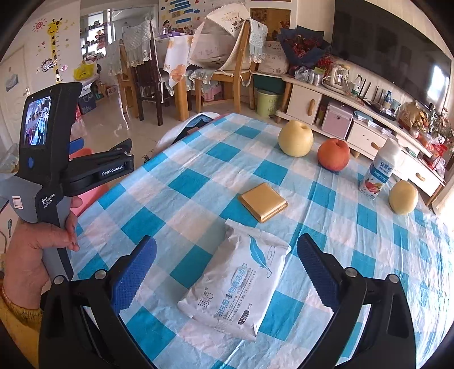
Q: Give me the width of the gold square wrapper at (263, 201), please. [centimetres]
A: About 5.8 cm
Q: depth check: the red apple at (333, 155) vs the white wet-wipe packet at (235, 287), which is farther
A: The red apple
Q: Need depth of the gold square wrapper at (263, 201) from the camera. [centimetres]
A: About 27.3 cm
